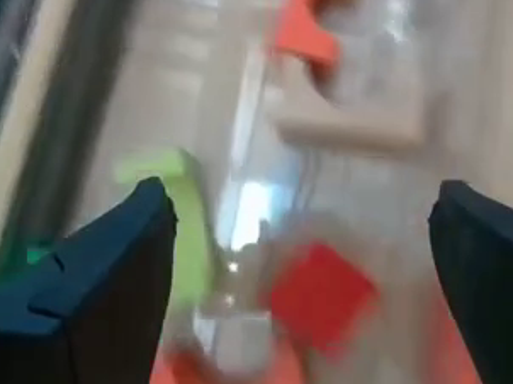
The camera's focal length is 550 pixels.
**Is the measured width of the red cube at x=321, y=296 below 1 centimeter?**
no

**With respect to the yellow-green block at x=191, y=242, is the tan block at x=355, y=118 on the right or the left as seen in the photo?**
right

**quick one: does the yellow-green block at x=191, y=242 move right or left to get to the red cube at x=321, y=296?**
right

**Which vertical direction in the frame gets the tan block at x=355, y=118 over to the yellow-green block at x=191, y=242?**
down

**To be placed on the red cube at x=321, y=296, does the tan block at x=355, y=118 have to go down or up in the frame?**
down

